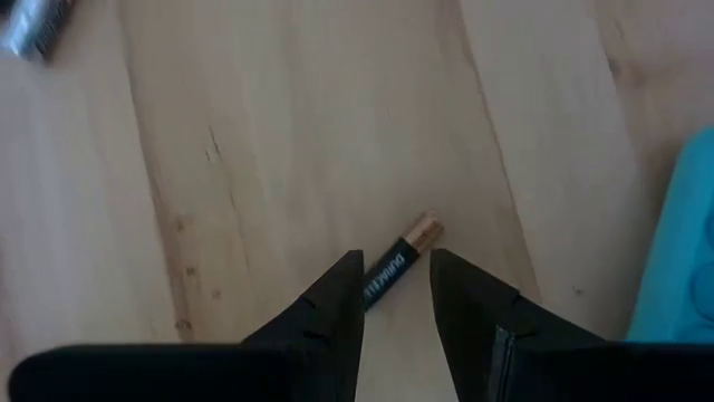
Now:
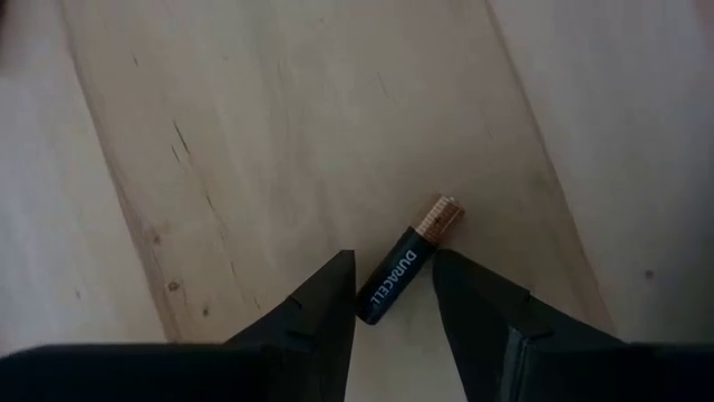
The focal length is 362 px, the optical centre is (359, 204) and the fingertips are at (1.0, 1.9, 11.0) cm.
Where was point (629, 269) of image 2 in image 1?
[565, 287]
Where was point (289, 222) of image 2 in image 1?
[299, 224]
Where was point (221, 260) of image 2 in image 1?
[237, 252]
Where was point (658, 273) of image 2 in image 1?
[585, 292]
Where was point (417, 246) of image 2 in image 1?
[406, 252]
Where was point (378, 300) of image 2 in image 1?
[370, 293]
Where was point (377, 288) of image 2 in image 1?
[370, 283]
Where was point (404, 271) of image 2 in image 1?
[394, 272]
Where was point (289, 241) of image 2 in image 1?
[298, 241]
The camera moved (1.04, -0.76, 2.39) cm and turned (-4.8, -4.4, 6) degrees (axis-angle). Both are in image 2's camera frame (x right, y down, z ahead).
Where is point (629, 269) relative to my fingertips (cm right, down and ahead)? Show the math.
Same point in image 1: (565, 287)
Lens distortion: small
Without the rotation = (565, 287) rotated by (4.8, 4.4, -6) degrees = (607, 235)
Shift in y = 235 - 269 = -34 px
Pixels from centre = 235 - 204 = 31 px
Depth = (focal length · move down - pixels from centre · move ahead) / shift = (362 · (-0.76) - 31 · 2.39) / (-34) = (-275.12 - 74.09) / (-34) = -349.21 / (-34) = 10.3 cm
Right of the camera = (x - centre x) · depth / focal length = (629 - 359) · 10.3 / 362 = 7.7 cm
Down from the camera = (y - centre y) · depth / focal length = (269 - 204) · 10.3 / 362 = 1.8 cm
From the fingertips = (right, down, depth) - fingertips = (7.7, 1.8, 10.3) - (1.0, 1.9, 11.0) = (6.7, -0.1, -0.7) cm
Between the fingers? no
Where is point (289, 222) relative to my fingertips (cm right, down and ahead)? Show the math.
Same point in image 1: (299, 224)
Lens distortion: small
Without the rotation = (299, 224) rotated by (4.8, 4.4, -6) degrees = (328, 198)
Shift in x = 328 - 289 = 39 px
Pixels from centre = 328 - 359 = -31 px
Depth = (focal length · move right - pixels from centre · move ahead) / shift = (362 · 1.04 - (-31) · 2.39) / 39 = (376.48 - (-74.09)) / 39 = 450.57 / 39 = 11.6 cm
Right of the camera = (x - centre x) · depth / focal length = (289 - 359) · 11.6 / 362 = -2.2 cm
Down from the camera = (y - centre y) · depth / focal length = (222 - 204) · 11.6 / 362 = 0.6 cm
From the fingertips = (right, down, depth) - fingertips = (-2.2, 0.6, 11.6) - (1.0, 1.9, 11.0) = (-3.2, -1.3, 0.6) cm
Between the fingers? maybe
